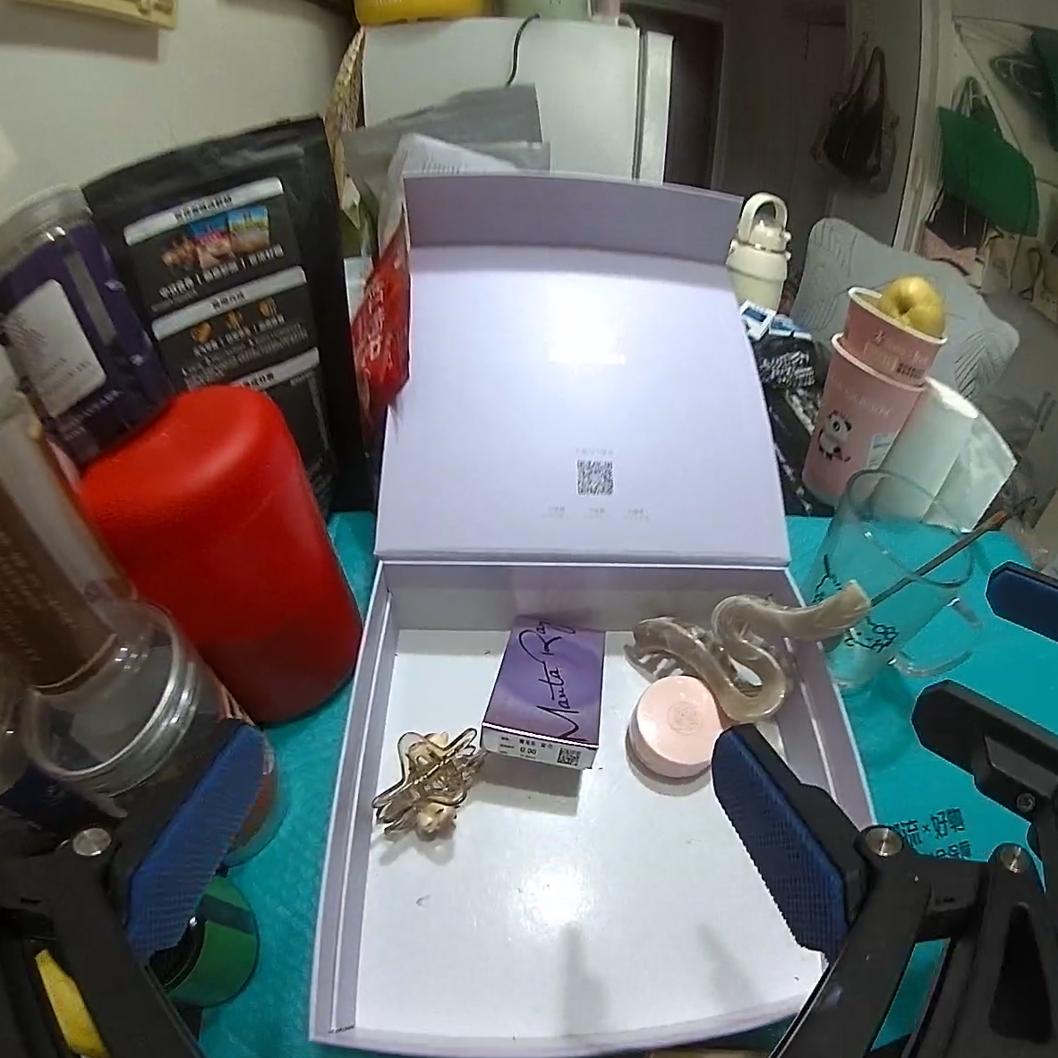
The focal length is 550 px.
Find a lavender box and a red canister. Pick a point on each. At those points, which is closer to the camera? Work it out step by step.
Lavender box: at (541, 712), depth ~ 23.2 cm
Red canister: at (204, 507), depth ~ 18.1 cm
Comparison: 18.1 < 23.2
Answer: red canister
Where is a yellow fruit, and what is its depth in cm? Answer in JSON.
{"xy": [910, 301], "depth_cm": 26.3}
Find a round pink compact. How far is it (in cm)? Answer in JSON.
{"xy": [676, 725], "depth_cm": 24.4}
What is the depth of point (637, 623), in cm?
30.1
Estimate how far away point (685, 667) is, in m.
0.270
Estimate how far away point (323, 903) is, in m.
0.160
